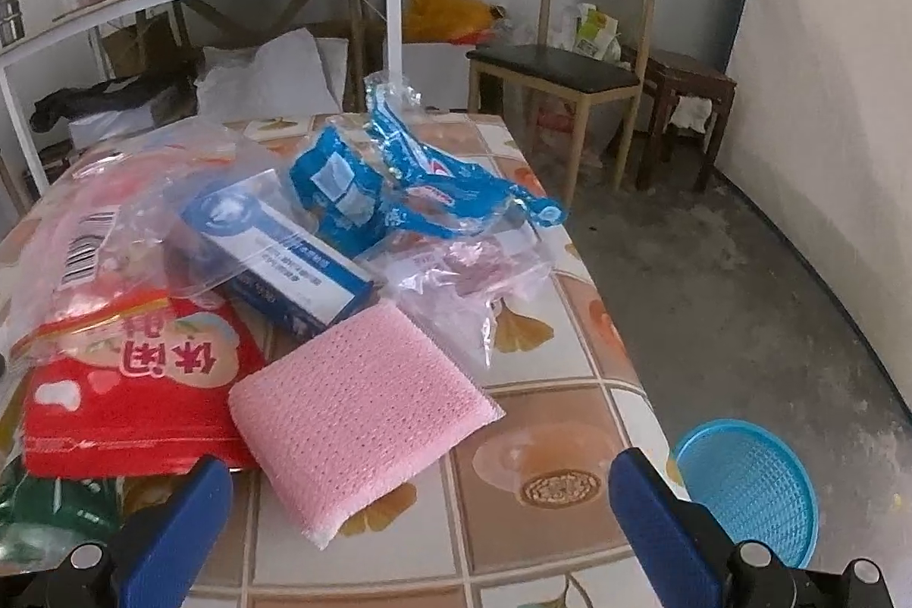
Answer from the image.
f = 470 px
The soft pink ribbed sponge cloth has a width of 10 centimeters.
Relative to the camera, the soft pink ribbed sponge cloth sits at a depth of 20 centimeters.
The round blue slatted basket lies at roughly 55 centimeters from the camera.
